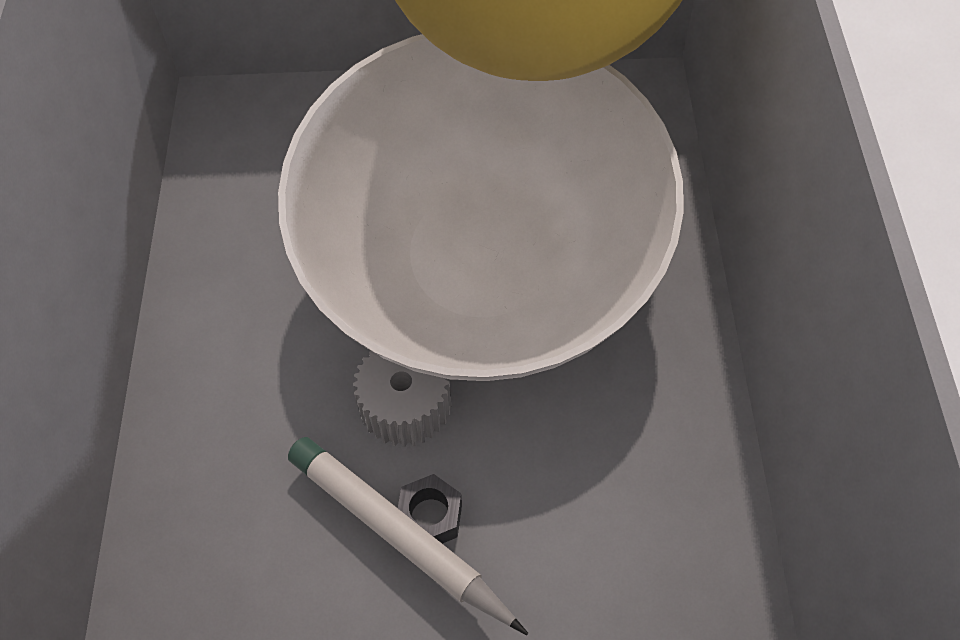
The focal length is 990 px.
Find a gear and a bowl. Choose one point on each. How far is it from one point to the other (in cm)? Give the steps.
Gear: pixel (400, 401), depth ~ 42.9 cm
Bowl: pixel (478, 211), depth ~ 48.1 cm
Offset in the image plane ~ 9.5 cm
Depth offset = 48.1 - 42.9 = 5.2 cm
Total distance = sqrt(offset in the image plane**2 + depth offset**2) = sqrt(9.5**2 + 5.2**2) = 10.8 cm
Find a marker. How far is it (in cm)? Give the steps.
Location: (399, 530)
Edge pixels: (292, 445), (527, 633)
Size in the image = sqrt((527 - 292)**2 + (633 - 445)**2) = 301 px
Actual size ~ 12.6 cm
Distance = focal length * actual size / size in the image = 990 * 12.6 / 301 = 41.4 cm
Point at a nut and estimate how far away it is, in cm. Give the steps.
Location: (438, 493)
Edge pixels: (408, 484), (458, 524)
Size in the image = sqrt((458 - 408)**2 + (524 - 484)**2) = 64 px
Actual size ~ 2.7 cm
Distance = focal length * actual size / size in the image = 990 * 2.7 / 64 = 41.8 cm
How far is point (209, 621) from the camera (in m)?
0.404
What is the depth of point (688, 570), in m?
0.412
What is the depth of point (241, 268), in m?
0.495
